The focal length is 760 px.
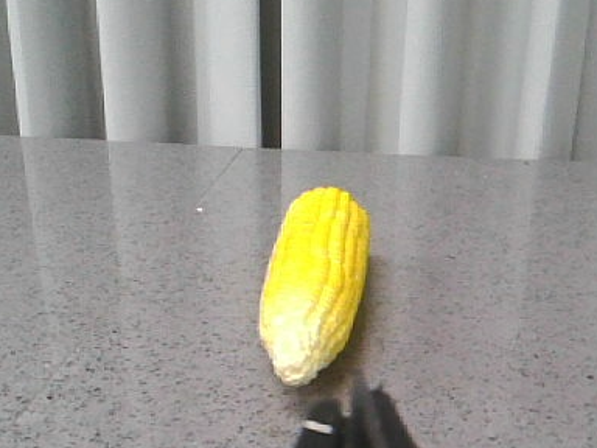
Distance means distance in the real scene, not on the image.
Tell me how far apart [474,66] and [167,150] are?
30.2cm

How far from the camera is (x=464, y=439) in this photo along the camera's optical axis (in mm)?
292

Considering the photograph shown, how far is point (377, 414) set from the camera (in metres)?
0.104

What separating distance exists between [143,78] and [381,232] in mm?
353

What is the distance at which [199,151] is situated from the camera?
0.737 m

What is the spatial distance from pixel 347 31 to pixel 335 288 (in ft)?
1.452

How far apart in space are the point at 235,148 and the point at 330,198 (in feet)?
1.120

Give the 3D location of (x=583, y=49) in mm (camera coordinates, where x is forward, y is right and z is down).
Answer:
(703, 264, -162)

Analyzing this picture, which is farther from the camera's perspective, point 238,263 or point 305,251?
point 238,263

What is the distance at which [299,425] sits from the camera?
0.992ft

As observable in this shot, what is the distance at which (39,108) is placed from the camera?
773mm

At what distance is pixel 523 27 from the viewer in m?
0.695

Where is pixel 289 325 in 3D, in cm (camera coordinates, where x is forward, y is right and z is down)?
(31.2, -0.3, 4.2)

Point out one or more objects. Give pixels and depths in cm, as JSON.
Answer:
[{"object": "corn", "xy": [313, 283], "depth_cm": 33.4}]

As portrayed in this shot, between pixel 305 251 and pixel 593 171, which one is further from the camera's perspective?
pixel 593 171

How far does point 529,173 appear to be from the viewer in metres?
0.682

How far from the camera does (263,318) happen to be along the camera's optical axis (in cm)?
32.8

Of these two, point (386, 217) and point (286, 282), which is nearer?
point (286, 282)
